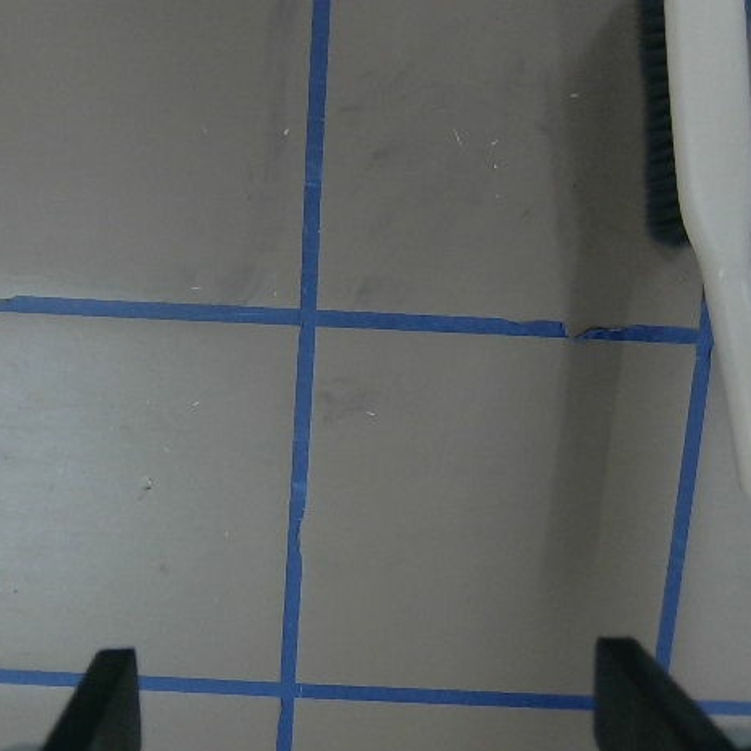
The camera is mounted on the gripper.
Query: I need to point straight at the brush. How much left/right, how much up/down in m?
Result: 0.179 metres to the right, 0.210 metres up
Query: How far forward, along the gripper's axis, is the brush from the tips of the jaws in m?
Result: 0.237 metres
